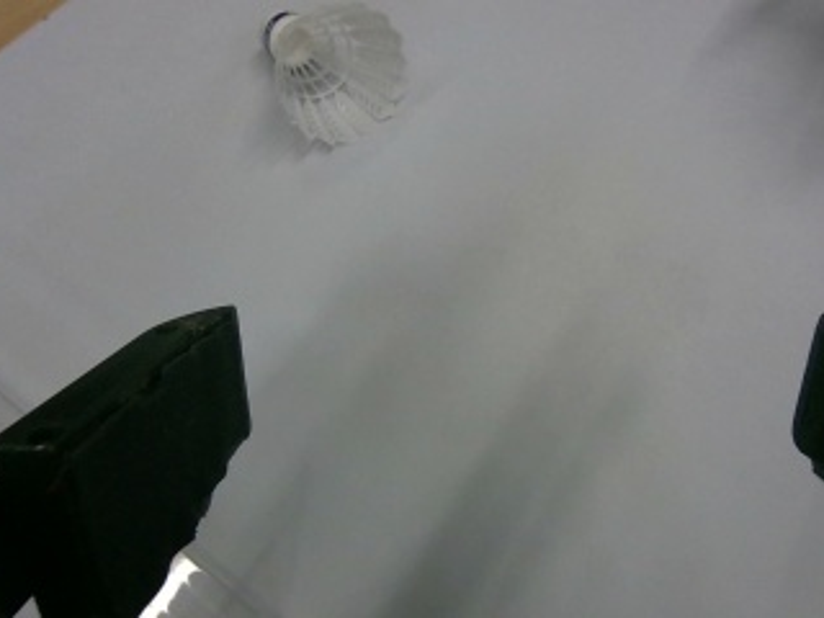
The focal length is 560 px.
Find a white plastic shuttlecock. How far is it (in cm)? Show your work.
Pixel: (333, 45)
Edges: (277, 84), (402, 65)
Apparent size = √((402 − 277)² + (84 − 65)²) = 126 px
True size ≈ 6.2 cm
Depth = focal length × true size ÷ apparent size = 560 × 6.2 ÷ 126 = 27.6 cm
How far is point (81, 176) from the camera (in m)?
0.266
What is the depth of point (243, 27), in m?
0.304
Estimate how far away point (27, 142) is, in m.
0.273
